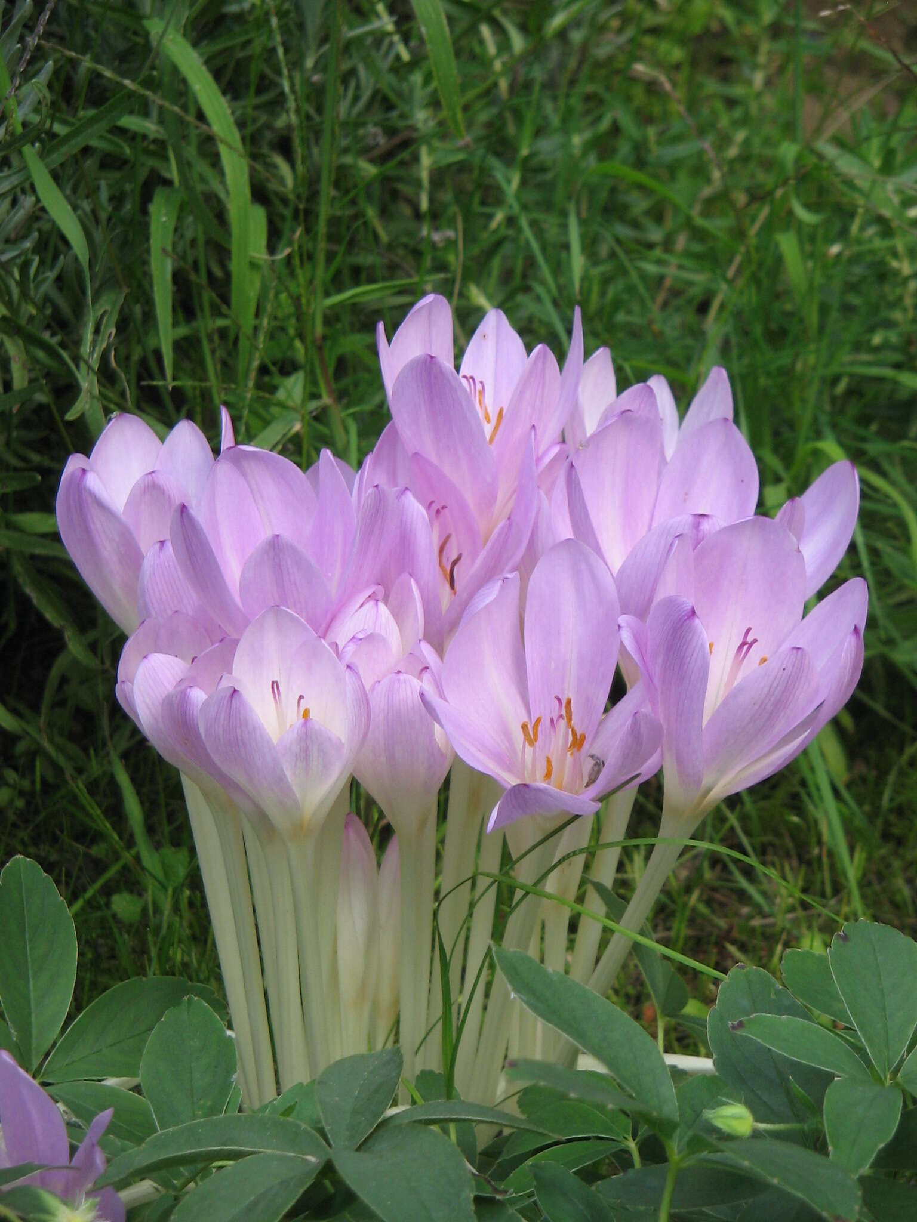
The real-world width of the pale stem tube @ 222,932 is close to 0.2 in.
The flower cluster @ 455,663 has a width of 6.9 in.
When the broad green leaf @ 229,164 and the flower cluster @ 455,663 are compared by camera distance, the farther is the broad green leaf.
